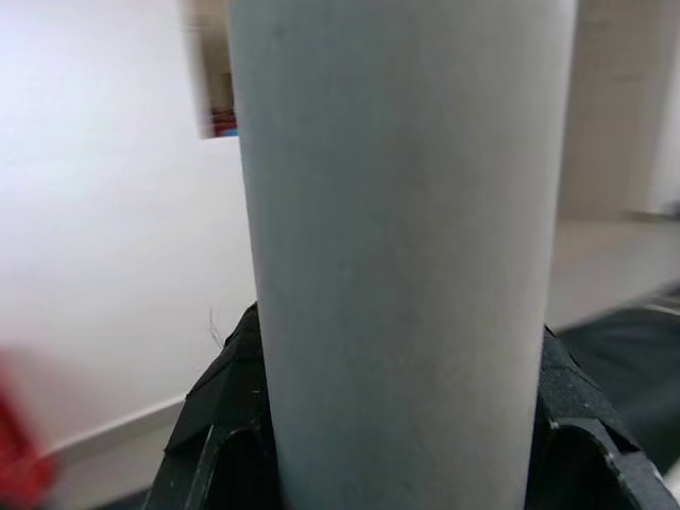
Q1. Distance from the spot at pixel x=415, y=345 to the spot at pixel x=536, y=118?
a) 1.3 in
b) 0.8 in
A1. a

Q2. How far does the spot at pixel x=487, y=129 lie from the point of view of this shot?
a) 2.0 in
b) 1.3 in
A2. a

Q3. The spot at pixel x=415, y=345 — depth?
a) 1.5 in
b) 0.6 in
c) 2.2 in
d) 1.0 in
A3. c

